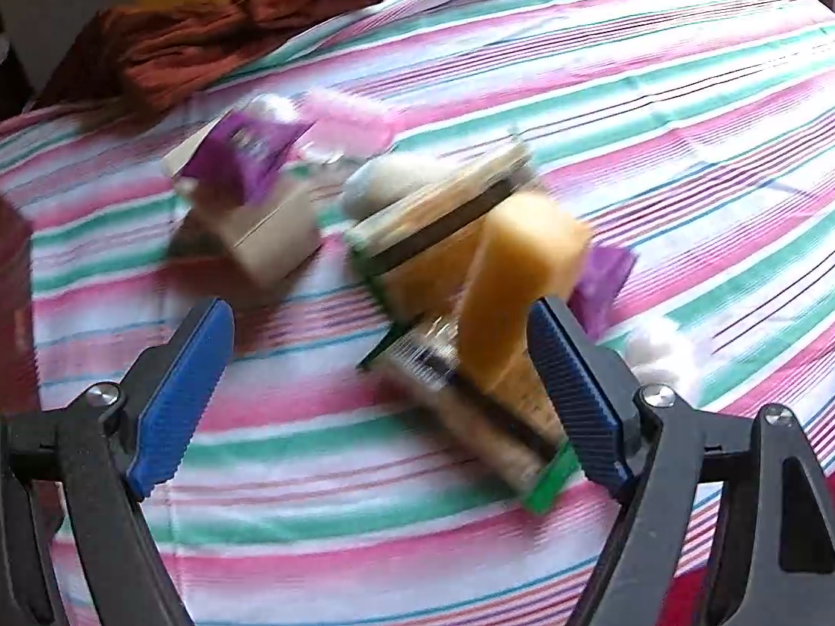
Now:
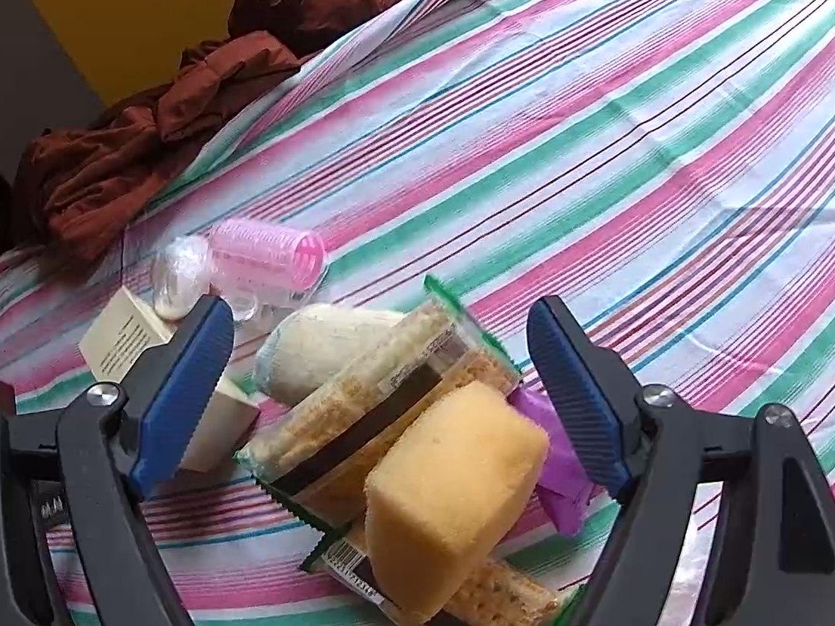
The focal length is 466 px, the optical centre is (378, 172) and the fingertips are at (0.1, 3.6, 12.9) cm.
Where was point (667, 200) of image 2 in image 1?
[661, 146]
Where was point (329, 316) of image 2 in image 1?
[414, 158]
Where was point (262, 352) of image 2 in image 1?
[354, 177]
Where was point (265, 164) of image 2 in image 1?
[344, 63]
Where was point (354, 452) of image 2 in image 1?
[443, 239]
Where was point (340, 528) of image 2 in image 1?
[408, 322]
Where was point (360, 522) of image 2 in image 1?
[430, 317]
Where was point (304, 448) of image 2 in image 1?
[406, 229]
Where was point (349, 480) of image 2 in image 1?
[432, 266]
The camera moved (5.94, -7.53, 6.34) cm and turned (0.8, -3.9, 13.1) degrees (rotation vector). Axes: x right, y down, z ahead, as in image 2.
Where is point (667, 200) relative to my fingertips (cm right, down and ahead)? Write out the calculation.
In image 1: (661, 146)
Lens distortion: too large to triangulate
Depth by eye: about 20.5 cm
Right of the camera: about 14.8 cm
Down from the camera: about 1.4 cm
From the fingertips = (right, down, depth) - fingertips = (14.8, 1.4, 20.5) - (0.1, 3.6, 12.9) = (14.7, -2.2, 7.6) cm
Would closing now pinch that exact spot? no
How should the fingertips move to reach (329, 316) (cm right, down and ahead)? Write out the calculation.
In image 1: (414, 158)
Lens distortion: small
Without the rotation = (414, 158) rotated by (-0.8, 3.9, -13.1) degrees = (442, 153)
Parallax in y = 153 - 316 = -163 px
Pixels from centre = 153 - 172 = -19 px
Depth = (focal length * move down - pixels from centre * move ahead) / parallax = (466 * (-7.53) - (-19) * 6.34) / (-163) = (-3508.98 - (-120.46)) / (-163) = -3388.52 / (-163) = 20.8 cm
Right of the camera: about -2.3 cm
Down from the camera: about 6.7 cm
From the fingertips = (right, down, depth) - fingertips = (-2.3, 6.7, 20.8) - (0.1, 3.6, 12.9) = (-2.4, 3.1, 7.9) cm
Would closing now pinch that exact spot? no
